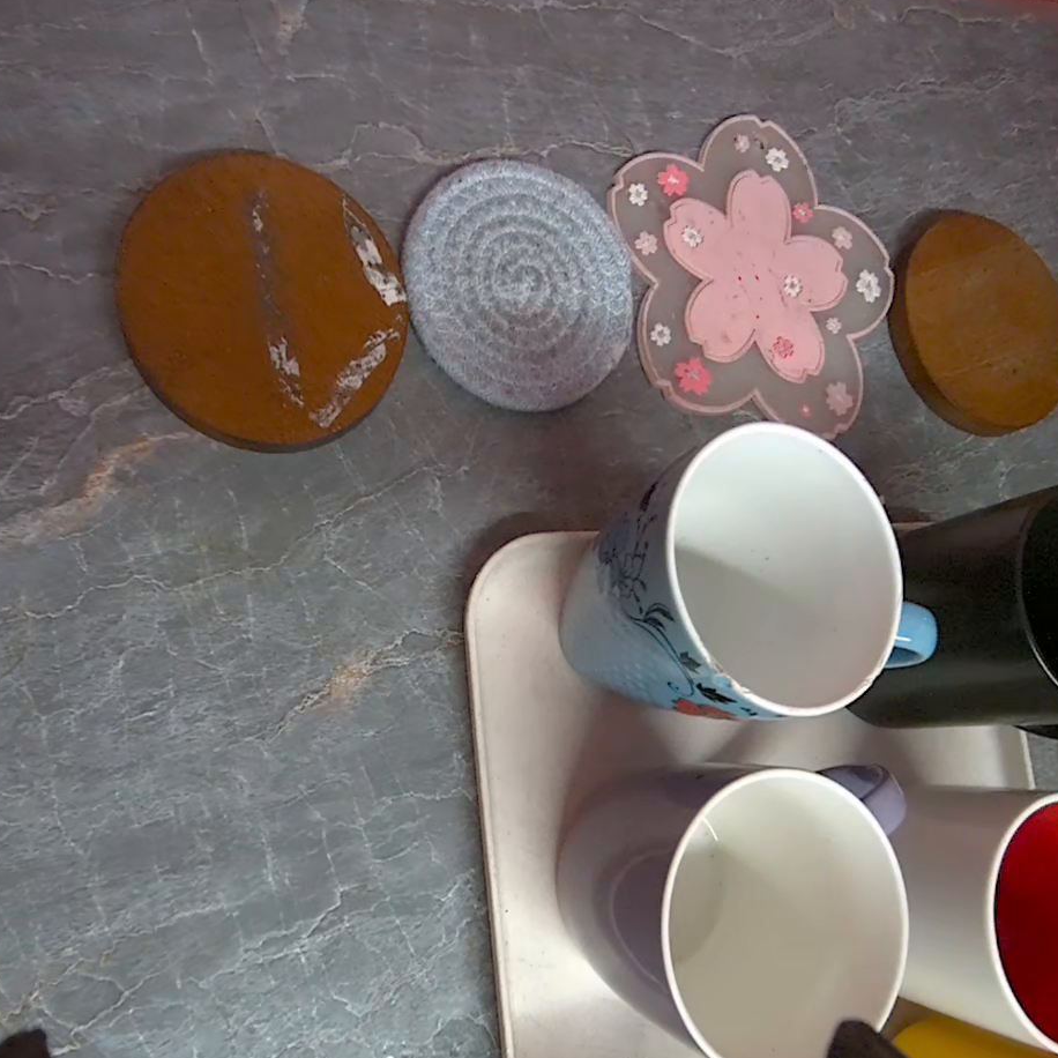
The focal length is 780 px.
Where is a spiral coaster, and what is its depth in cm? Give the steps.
Pixel: (519, 268)
Opposite edges: (501, 161), (538, 411)
Size in the image = √((538 − 501)² + (411 − 161)²) = 253 px
Actual size ≈ 10.6 cm
Depth = focal length × actual size ÷ size in the image = 780 × 10.6 ÷ 253 = 32.7 cm
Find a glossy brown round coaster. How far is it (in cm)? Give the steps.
Pixel: (256, 268)
Opposite edges: (170, 408), (348, 197)
Size in the image = √((348 − 170)² + (408 − 197)²) = 276 px
Actual size ≈ 10.9 cm
Depth = focal length × actual size ÷ size in the image = 780 × 10.9 ÷ 276 = 30.8 cm
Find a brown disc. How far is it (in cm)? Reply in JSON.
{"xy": [981, 326], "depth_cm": 39.7}
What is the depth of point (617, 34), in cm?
37.4
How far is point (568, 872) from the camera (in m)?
0.29
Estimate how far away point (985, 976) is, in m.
0.26
